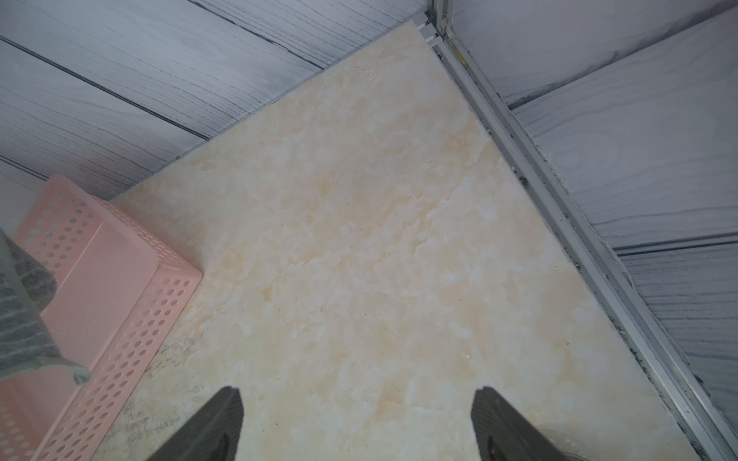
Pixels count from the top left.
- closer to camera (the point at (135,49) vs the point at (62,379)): the point at (135,49)
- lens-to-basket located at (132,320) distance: 31.3 cm
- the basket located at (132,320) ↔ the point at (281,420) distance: 21.4 cm
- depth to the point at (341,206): 35.8 cm
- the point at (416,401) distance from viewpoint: 28.9 cm
